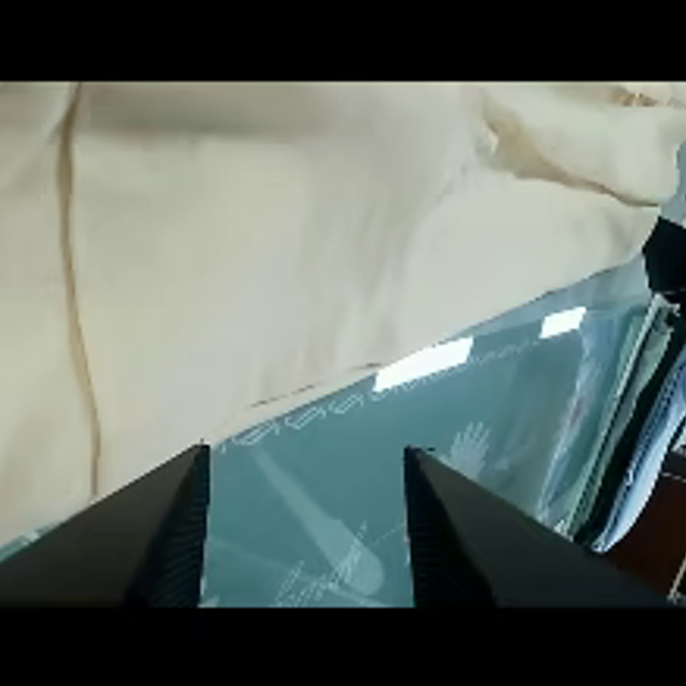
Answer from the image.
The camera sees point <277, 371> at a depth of 30.4 centimeters.
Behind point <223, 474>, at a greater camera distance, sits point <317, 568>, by 10.9 centimeters.
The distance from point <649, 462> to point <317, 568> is 78.7 centimeters.
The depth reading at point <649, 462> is 106.2 centimeters.
